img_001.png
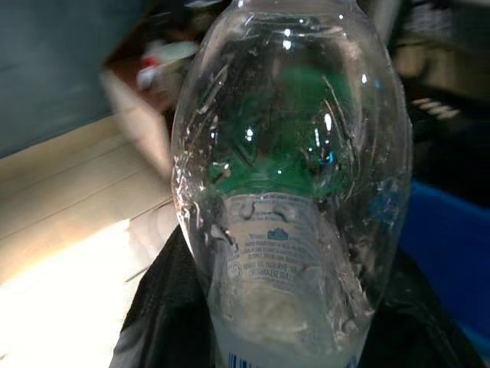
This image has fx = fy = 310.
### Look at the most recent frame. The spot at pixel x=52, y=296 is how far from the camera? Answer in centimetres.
85.5 cm

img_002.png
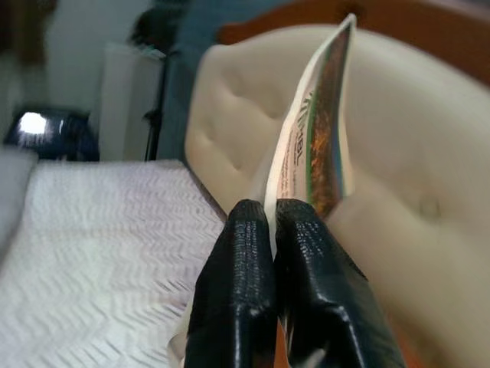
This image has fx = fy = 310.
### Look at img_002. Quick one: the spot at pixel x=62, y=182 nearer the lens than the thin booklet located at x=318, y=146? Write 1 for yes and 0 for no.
0

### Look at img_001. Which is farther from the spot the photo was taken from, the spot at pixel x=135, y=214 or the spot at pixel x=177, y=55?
the spot at pixel x=135, y=214

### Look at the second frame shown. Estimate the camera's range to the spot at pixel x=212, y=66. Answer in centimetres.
84.8 cm

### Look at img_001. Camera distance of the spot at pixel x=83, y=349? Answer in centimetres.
76.8 cm

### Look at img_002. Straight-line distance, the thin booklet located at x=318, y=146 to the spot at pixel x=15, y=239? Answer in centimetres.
65.5 cm

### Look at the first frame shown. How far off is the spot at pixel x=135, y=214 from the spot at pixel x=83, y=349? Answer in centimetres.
42.3 cm

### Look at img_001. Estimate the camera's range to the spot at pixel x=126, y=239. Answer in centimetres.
98.6 cm

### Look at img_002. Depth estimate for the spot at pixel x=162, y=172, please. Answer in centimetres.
95.2 cm

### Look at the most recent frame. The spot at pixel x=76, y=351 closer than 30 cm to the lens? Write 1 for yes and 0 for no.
0

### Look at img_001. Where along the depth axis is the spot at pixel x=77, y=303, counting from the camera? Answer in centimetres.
84.4 cm

